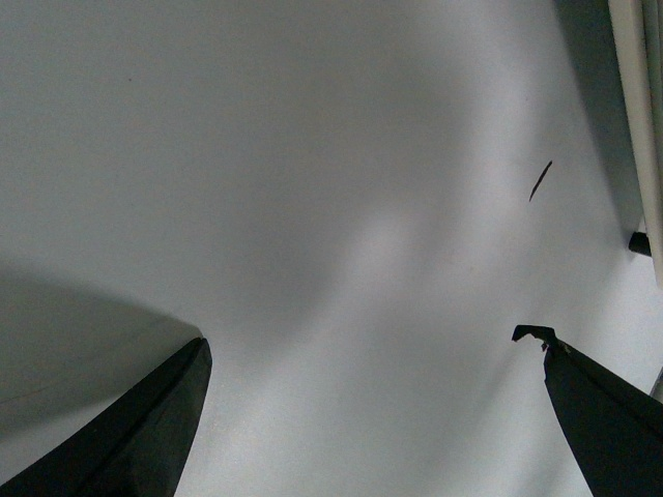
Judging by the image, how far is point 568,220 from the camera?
22.2 cm

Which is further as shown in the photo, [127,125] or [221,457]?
[221,457]

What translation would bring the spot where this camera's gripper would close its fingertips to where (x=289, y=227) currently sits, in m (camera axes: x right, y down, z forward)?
(-0.019, -0.028, 0.004)

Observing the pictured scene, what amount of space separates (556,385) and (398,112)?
0.082m

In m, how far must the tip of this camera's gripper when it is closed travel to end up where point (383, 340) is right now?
0.044

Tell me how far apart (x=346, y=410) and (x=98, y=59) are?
120 mm

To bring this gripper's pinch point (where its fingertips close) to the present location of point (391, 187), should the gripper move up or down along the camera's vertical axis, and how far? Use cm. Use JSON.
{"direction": "up", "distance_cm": 4.1}

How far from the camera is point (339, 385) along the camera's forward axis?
134mm

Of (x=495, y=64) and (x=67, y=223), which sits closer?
(x=67, y=223)

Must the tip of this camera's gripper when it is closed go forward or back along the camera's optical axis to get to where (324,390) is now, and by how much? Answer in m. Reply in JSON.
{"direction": "forward", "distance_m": 0.029}

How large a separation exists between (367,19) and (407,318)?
0.096m

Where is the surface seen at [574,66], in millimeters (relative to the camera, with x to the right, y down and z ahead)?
(106, -82, 179)

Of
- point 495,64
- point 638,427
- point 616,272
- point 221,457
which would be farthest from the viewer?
point 616,272

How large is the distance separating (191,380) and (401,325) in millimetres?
83

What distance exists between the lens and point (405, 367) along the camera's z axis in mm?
158

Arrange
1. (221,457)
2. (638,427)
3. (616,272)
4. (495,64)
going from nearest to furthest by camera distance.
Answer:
(638,427) < (221,457) < (495,64) < (616,272)

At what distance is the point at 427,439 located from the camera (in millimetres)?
187

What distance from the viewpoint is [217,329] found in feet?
0.329

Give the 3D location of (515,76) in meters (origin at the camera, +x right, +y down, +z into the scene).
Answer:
(0.068, -0.066, 0.152)

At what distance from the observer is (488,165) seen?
0.156 metres

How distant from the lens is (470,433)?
0.712 feet

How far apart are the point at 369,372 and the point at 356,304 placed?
29 mm

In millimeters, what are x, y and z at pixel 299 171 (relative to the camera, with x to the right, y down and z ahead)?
(-8, -21, 103)

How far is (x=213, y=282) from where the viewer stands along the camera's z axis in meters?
0.096

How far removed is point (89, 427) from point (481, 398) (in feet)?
0.632

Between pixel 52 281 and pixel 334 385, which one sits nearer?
pixel 52 281

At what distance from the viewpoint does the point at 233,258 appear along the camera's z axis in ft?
0.322
